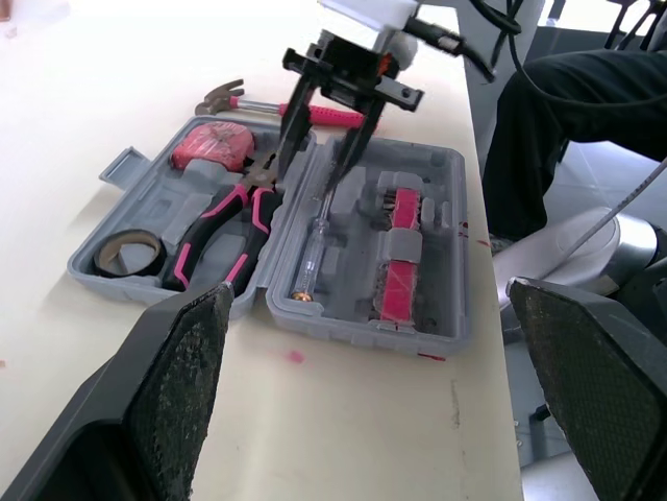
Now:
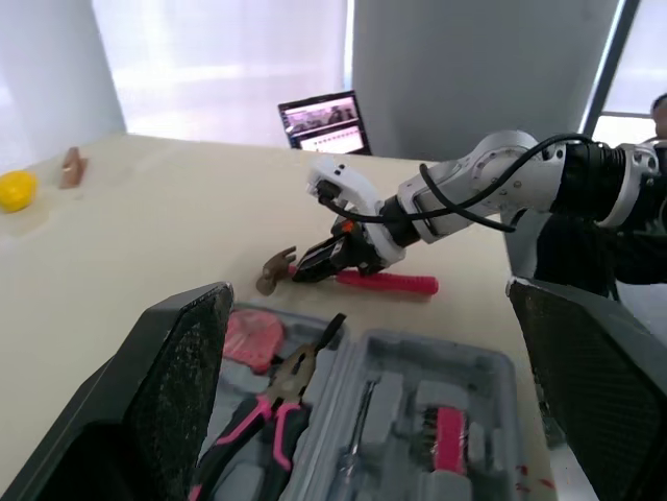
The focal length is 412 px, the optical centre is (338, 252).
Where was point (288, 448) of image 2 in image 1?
[265, 218]
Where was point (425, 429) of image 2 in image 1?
[385, 204]
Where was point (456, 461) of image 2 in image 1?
[410, 222]
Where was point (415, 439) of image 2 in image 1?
[376, 213]
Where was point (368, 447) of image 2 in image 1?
[336, 216]
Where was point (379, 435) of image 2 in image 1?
[346, 208]
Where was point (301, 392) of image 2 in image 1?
[274, 182]
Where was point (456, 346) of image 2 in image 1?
[414, 145]
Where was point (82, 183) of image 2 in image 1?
[12, 17]
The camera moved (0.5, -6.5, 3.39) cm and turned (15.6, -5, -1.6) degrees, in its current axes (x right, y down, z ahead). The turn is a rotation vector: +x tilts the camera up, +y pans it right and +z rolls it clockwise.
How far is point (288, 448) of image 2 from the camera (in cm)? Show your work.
Match in image 1: (265, 218)
Lens distortion: small
Corrected for the turn = (265, 218) rotated by (-15.6, 5, 1.6) degrees = (300, 329)
Shift in y = 329 − 448 = -119 px
Pixels from centre = 329 − 252 = 77 px
Depth = (focal length × move down − pixels from centre × move ahead) ÷ shift = (412 × (-6.5) − 77 × 3.39) ÷ (-119) = (-2678 − 261.03) ÷ (-119) = -2939.03 ÷ (-119) = 24.7 cm
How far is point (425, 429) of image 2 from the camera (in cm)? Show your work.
Match in image 1: (385, 204)
Lens distortion: small
Corrected for the turn = (385, 204) rotated by (-15.6, 5, 1.6) degrees = (422, 319)
Shift in y = 319 − 429 = -110 px
Pixels from centre = 319 − 252 = 67 px
Depth = (focal length × move down − pixels from centre × move ahead) ÷ shift = (412 × (-6.5) − 67 × 3.39) ÷ (-110) = (-2678 − 227.13) ÷ (-110) = -2905.13 ÷ (-110) = 26.4 cm
